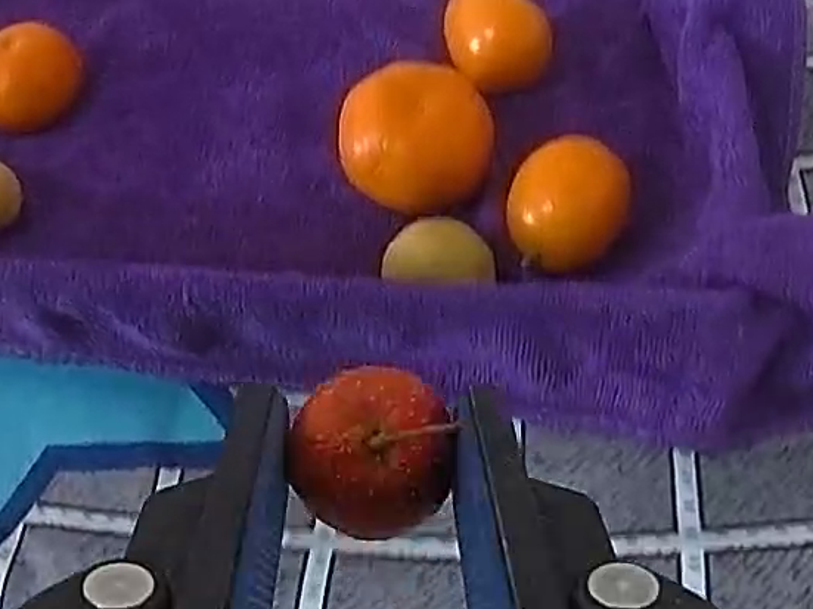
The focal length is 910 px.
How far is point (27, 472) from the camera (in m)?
0.227
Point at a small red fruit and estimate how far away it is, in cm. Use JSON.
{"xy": [371, 441], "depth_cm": 11.1}
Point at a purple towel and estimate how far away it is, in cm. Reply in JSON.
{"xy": [191, 235], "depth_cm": 26.6}
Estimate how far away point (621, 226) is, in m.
0.231
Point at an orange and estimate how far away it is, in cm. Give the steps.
Position in the image: (412, 134)
Endpoints: (338, 138), (493, 138)
Span in the image = 493 - 338 = 155 px
Real span ≈ 4.2 cm
Depth = focal length * real span / span in the image = 910 * 4.2 / 155 = 24.7 cm
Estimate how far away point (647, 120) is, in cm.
27.0
